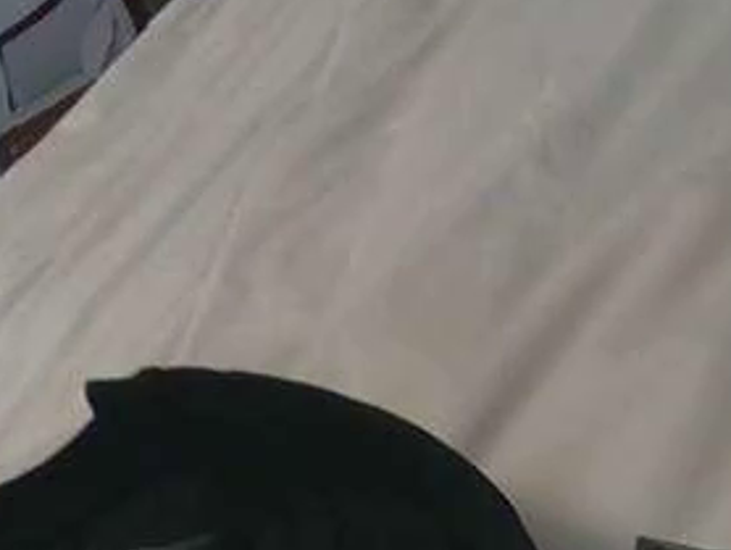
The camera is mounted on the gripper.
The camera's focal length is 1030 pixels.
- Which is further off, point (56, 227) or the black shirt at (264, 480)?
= point (56, 227)
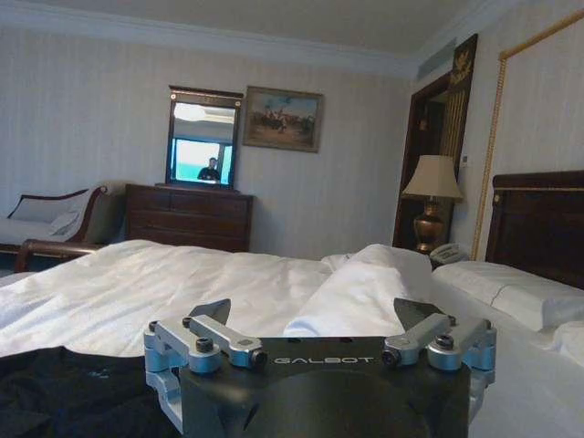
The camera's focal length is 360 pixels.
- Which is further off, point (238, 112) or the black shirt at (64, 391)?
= point (238, 112)
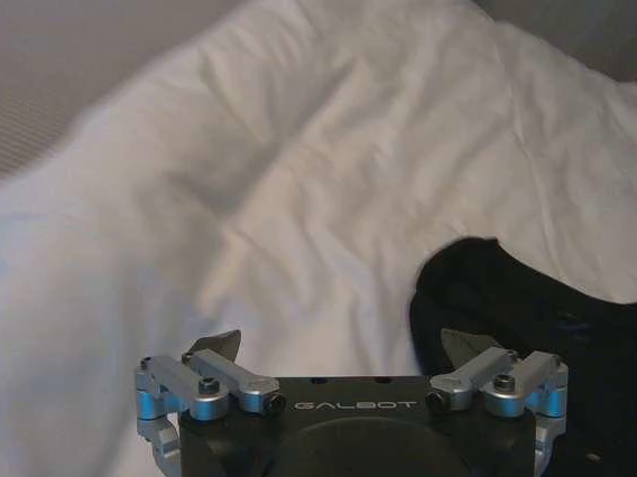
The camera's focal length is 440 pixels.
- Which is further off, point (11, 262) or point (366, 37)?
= point (366, 37)
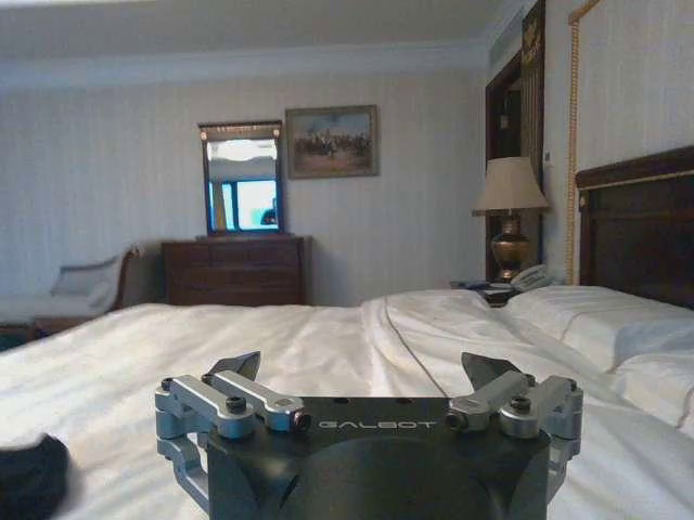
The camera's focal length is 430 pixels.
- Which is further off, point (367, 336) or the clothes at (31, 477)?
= point (367, 336)
